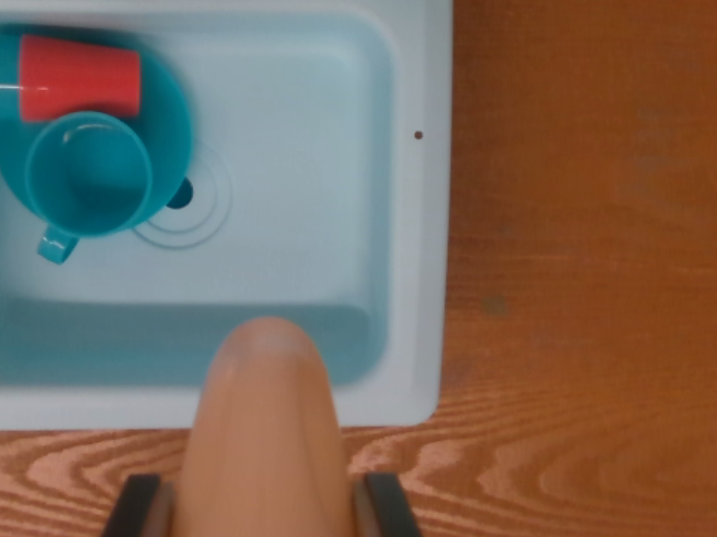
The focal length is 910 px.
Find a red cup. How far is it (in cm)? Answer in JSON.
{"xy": [68, 77], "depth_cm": 41.8}
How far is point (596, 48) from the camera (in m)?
0.491
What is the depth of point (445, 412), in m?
0.519
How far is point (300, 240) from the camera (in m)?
0.469
